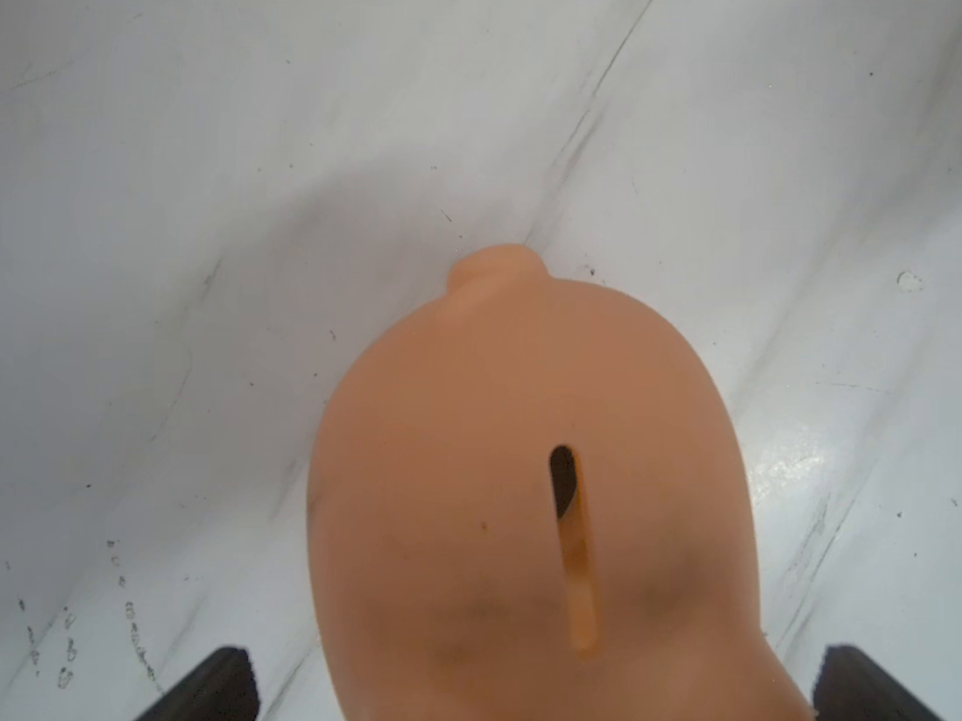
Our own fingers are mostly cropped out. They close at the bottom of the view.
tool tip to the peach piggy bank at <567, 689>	0.2 inches
